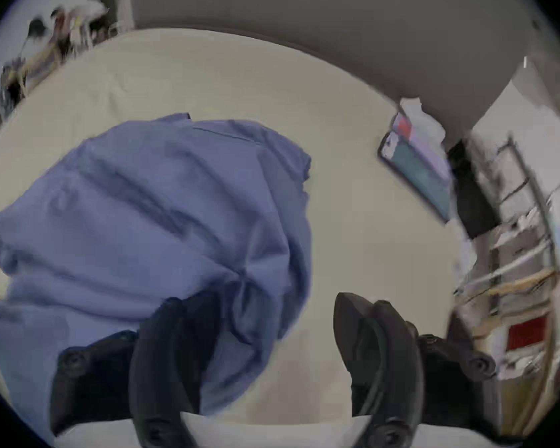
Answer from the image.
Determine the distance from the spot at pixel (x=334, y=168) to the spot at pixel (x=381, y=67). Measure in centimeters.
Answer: ~36.7 cm.
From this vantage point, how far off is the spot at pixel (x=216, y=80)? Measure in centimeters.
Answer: ~21.8 cm.
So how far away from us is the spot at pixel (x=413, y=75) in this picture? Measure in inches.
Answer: ~10.5 in.
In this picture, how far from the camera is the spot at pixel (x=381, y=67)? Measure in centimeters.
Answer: ~29.6 cm.
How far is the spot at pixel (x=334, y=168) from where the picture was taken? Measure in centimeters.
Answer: ~19.1 cm.
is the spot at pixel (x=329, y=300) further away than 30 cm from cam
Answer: Nope.
